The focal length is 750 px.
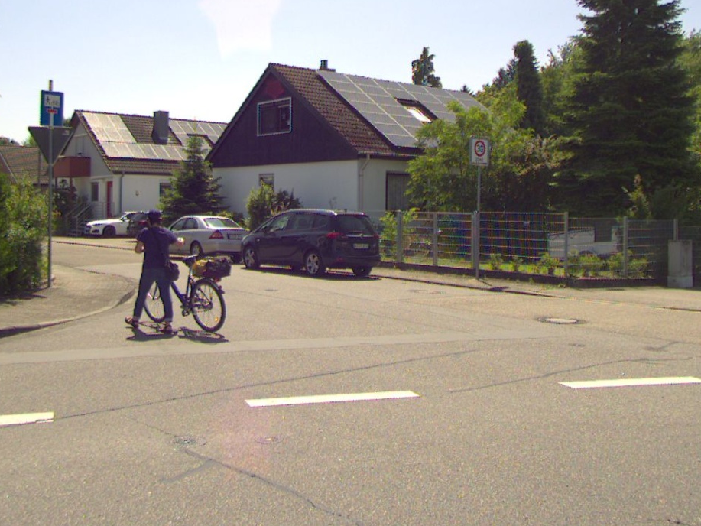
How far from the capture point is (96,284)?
13.6 meters

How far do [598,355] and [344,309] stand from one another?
13.3ft

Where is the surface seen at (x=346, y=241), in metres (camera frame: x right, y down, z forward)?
(-0.12, -0.53, 18.76)

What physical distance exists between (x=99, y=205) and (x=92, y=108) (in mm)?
6387

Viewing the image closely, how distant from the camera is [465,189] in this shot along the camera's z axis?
2519 centimetres

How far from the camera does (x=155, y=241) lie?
30.5 ft

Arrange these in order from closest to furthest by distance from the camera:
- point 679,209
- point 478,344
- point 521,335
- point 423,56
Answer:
point 478,344 < point 521,335 < point 679,209 < point 423,56

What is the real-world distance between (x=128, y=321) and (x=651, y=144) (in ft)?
60.9

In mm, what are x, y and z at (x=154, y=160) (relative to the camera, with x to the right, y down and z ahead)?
(-11668, -5784, 43369)

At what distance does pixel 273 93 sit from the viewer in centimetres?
2998

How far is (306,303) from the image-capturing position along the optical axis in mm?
12261

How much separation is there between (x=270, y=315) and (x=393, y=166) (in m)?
18.1

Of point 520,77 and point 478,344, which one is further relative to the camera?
point 520,77

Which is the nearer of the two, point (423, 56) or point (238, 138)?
point (238, 138)

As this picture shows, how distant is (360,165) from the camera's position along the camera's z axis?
88.6 feet

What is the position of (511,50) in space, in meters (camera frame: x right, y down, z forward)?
(10.88, -13.99, 51.95)

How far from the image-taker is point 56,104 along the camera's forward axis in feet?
44.1

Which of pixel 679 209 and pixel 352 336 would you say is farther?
pixel 679 209

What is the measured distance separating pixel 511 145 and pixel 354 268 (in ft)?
26.9

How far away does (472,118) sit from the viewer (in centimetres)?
2515

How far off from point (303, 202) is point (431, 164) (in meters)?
5.03

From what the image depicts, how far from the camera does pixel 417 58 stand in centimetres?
4898

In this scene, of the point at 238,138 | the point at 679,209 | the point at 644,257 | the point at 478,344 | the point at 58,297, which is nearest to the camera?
the point at 478,344
